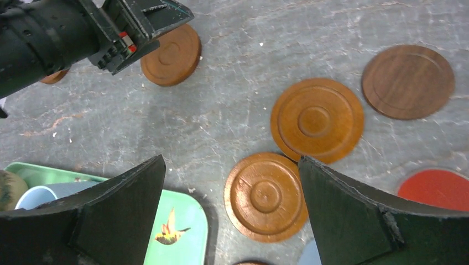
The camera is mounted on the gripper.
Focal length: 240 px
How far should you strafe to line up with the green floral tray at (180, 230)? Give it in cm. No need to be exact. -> 7 centimetres to the left
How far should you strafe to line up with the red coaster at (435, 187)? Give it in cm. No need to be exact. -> 22 centimetres to the right
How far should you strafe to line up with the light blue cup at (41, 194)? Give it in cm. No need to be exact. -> 27 centimetres to the left
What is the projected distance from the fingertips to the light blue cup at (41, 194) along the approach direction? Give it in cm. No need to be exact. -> 6 centimetres
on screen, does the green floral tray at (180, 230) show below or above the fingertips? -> below
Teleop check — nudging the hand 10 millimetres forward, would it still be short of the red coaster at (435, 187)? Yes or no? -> yes
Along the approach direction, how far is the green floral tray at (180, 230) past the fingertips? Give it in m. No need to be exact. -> 0.02 metres
